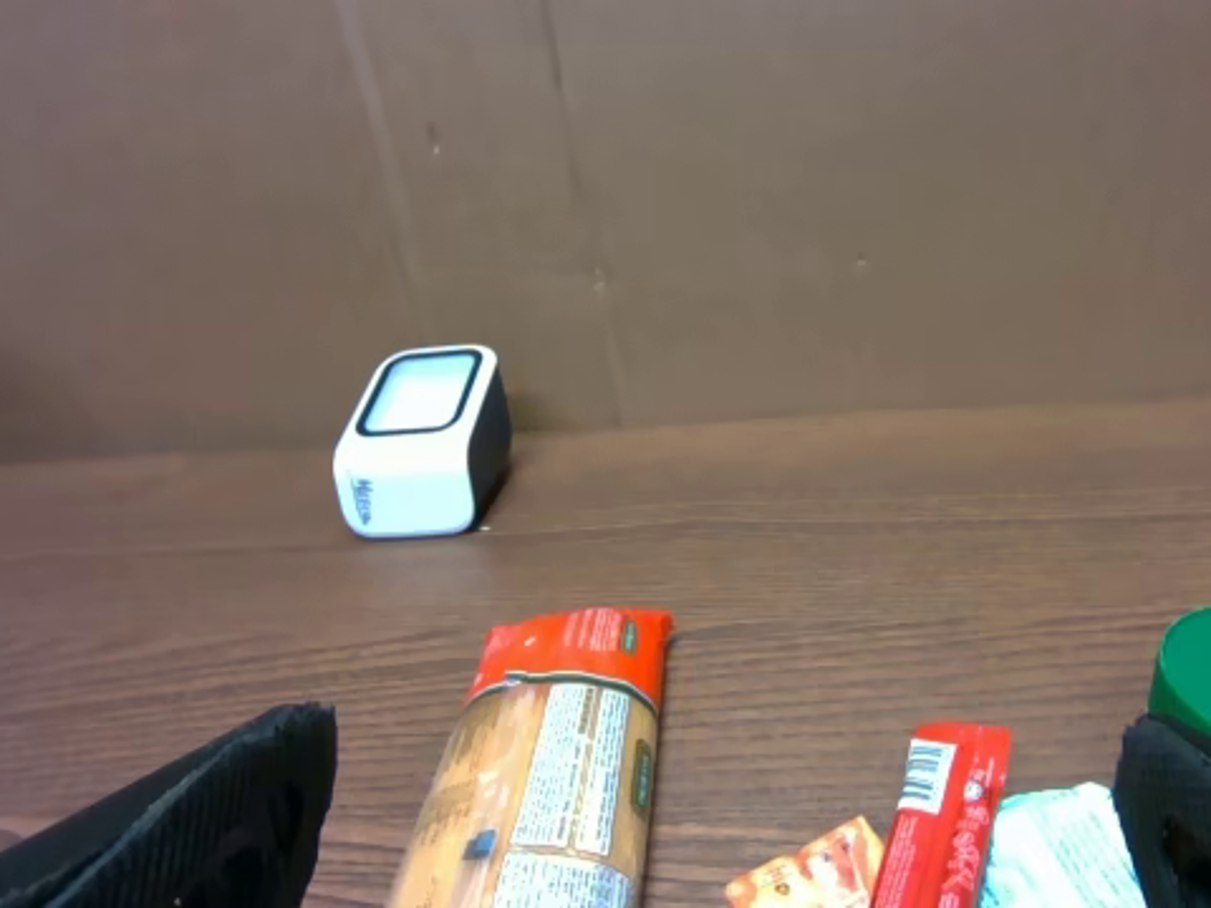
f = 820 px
Plotting raw top-origin pixel (x, y) centers on a standard y-up chart, which point sits nearer the chart's bottom, the long orange-ended pasta packet at pixel (538, 808) or the white barcode scanner?
the white barcode scanner
If a level laser beam moves upward across the image from its bottom, which of the long orange-ended pasta packet at pixel (538, 808) or the white barcode scanner does it cross first?
the long orange-ended pasta packet
Does the white barcode scanner fail to be farther from the lens than the long orange-ended pasta packet at pixel (538, 808)?
no
